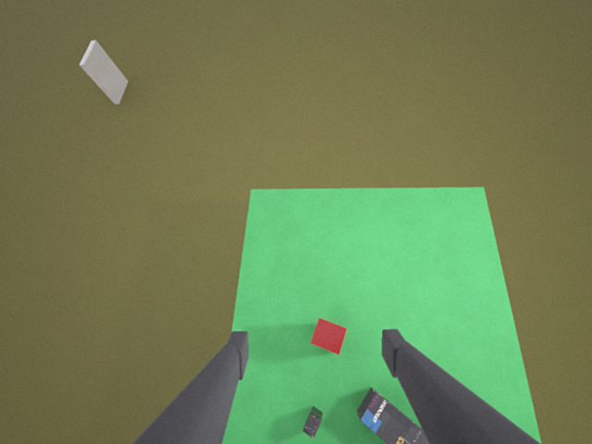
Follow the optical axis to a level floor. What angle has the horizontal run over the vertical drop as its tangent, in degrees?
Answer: 24
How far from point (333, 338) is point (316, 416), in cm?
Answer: 15.9
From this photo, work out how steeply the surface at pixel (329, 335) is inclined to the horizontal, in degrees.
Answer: 0
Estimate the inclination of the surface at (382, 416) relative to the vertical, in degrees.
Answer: 90
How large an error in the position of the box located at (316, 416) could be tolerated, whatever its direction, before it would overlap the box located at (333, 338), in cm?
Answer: 11.0
